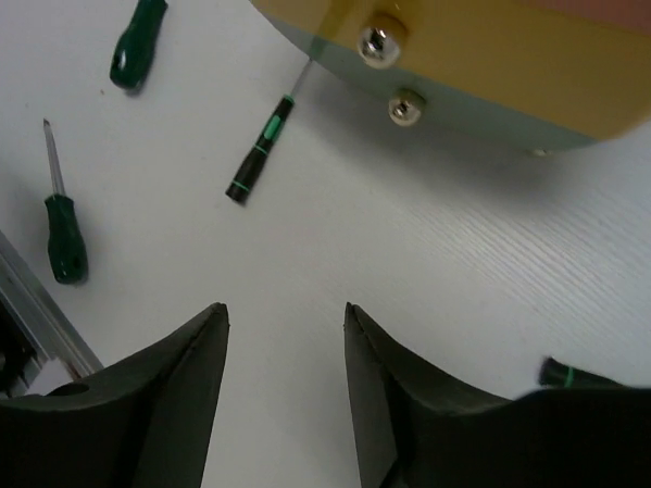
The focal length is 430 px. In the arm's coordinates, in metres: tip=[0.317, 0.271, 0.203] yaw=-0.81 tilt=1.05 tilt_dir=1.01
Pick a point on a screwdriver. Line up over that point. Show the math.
Screwdriver: pixel (65, 245)
Spot straight below the gripper: (392, 316)
Offset right in the image ≈ -0.321 m
Offset up in the image ≈ 0.068 m
Image right, in the arm's axes = (cos(yaw), sin(yaw)) = (cos(-0.81), sin(-0.81)) = (0.689, -0.724)
Image up, in the arm's axes = (-sin(yaw), cos(yaw)) = (0.724, 0.689)
Move = offset right · image right + offset up · image up = -0.321 · (0.689, -0.724) + 0.068 · (0.724, 0.689) = (-0.172, 0.279) m
New position = tip + move = (0.317, 0.271) + (-0.172, 0.279) = (0.145, 0.550) m
Distance to move = √((-0.172)² + 0.279²) = 0.328 m
Lined up to begin with (within 0.02 m)? 0.328 ≥ 0.02, so no
